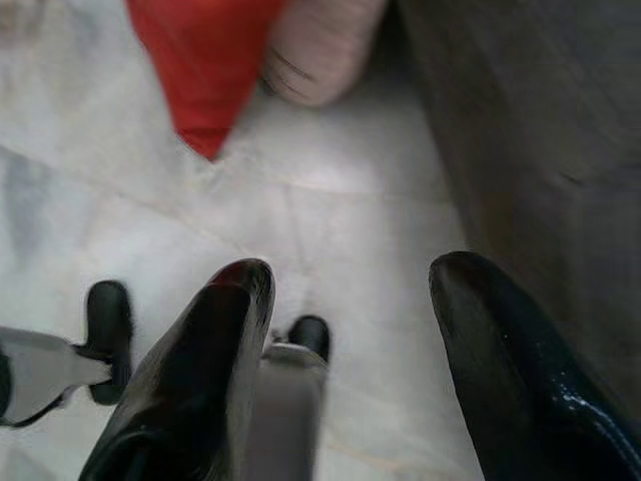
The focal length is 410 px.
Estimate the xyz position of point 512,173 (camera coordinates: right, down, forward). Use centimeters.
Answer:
(13.2, -4.1, 27.6)

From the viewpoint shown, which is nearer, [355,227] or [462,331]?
[462,331]

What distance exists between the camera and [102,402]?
24.26 inches

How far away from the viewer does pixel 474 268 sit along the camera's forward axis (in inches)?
3.35

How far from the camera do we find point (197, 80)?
1.599 ft

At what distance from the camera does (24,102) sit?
0.689 metres

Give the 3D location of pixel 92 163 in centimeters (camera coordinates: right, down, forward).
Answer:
(-37.7, -11.7, 67.1)

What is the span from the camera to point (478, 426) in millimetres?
79

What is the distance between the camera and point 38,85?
690 mm

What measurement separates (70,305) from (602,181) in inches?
28.70

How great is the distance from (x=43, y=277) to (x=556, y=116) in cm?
74.8

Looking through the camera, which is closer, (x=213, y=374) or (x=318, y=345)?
(x=213, y=374)

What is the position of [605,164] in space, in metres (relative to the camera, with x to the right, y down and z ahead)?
(0.165, -0.040, 0.232)

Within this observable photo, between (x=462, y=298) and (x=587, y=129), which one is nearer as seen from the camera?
(x=462, y=298)

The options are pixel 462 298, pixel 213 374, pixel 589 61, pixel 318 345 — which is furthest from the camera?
pixel 318 345

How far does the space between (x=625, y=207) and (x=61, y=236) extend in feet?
2.443

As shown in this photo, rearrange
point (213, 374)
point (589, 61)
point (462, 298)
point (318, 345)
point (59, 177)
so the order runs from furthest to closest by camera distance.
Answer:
point (59, 177)
point (318, 345)
point (589, 61)
point (462, 298)
point (213, 374)

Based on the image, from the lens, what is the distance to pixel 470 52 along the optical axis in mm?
300

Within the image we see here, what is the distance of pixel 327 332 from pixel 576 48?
0.483 metres

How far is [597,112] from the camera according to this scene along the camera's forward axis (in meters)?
0.230

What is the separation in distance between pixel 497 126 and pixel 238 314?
10.62 inches

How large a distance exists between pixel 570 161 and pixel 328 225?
41.8 cm

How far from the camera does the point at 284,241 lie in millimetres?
640
